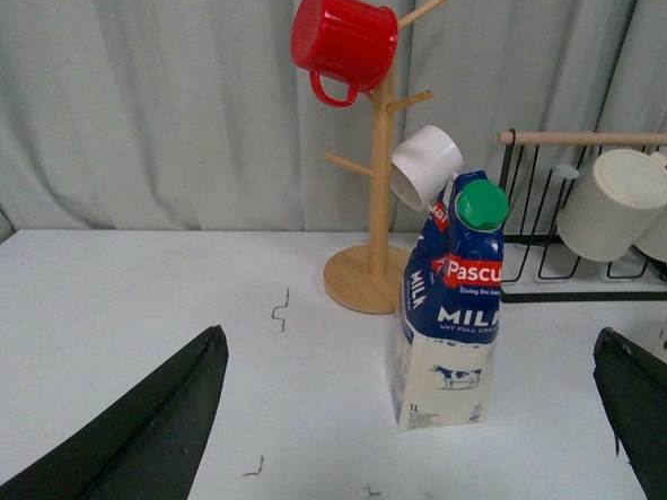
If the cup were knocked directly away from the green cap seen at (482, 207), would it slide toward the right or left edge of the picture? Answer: Left.
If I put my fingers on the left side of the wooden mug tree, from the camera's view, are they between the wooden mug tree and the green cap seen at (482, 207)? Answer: No.
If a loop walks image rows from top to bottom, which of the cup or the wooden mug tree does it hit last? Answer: The wooden mug tree.
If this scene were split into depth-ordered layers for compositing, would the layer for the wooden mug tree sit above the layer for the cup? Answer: No.
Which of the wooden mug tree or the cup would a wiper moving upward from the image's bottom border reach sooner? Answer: The wooden mug tree.
